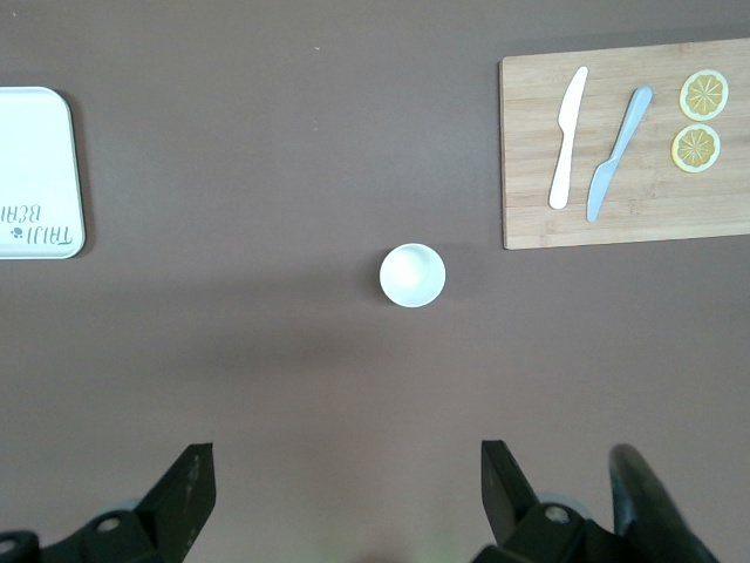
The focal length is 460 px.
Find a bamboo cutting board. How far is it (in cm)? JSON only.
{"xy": [654, 202], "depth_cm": 57.7}
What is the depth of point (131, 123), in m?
0.591
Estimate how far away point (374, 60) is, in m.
0.571
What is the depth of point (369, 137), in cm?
58.8
